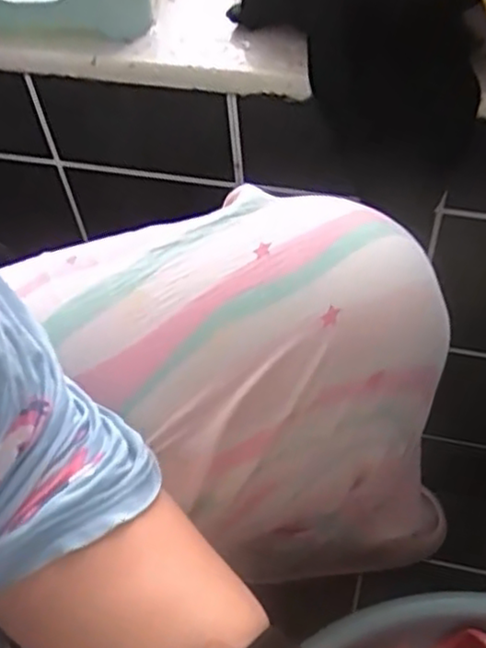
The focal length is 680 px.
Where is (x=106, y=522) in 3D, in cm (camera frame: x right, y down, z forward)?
(-5.7, 8.6, 27.7)

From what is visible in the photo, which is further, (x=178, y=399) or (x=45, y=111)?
(x=45, y=111)

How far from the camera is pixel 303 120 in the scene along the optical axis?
47.7 cm

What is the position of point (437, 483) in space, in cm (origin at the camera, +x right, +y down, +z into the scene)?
(23.1, 19.5, 77.2)

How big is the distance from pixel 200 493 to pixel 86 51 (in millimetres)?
312

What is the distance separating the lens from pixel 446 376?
0.633 m

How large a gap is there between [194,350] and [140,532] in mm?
91

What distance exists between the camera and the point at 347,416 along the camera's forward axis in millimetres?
342

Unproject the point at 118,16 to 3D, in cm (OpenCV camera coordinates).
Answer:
(-7.8, -18.8, 48.3)

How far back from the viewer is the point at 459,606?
540 millimetres

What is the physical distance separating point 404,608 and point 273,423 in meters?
0.309

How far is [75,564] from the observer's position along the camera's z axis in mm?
267

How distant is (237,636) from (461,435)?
47.7 centimetres

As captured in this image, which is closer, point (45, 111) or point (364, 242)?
point (364, 242)

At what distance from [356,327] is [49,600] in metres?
0.187

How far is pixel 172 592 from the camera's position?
10.73 inches

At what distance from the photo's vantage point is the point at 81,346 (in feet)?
1.103

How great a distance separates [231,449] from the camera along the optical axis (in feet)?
1.090

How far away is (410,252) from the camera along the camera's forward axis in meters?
0.352

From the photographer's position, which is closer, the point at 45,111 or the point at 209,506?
the point at 209,506

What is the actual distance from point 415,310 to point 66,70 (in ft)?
0.999
